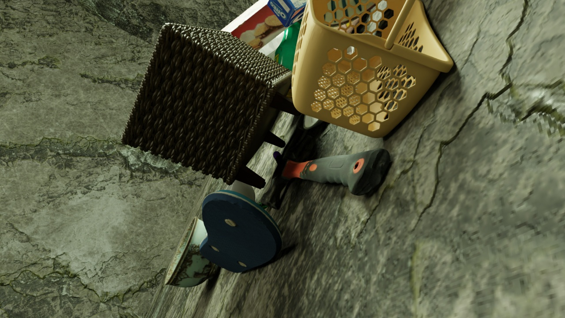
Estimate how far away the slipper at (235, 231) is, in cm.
58.7
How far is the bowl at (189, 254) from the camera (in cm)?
90.9
